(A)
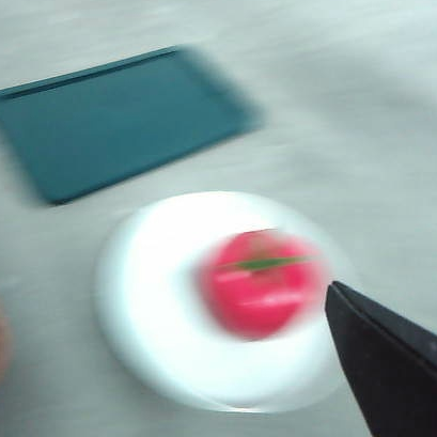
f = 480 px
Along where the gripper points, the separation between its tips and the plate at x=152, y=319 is 20.2 cm.
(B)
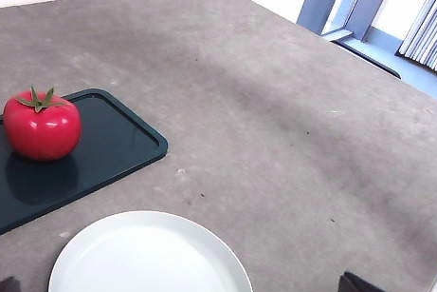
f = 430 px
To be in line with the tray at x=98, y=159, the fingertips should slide 10.2 cm to the left.
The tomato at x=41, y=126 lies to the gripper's left.
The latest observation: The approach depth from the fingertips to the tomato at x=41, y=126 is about 34.9 cm.
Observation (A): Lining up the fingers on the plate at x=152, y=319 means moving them 0.2 cm to the right and 15.5 cm down.
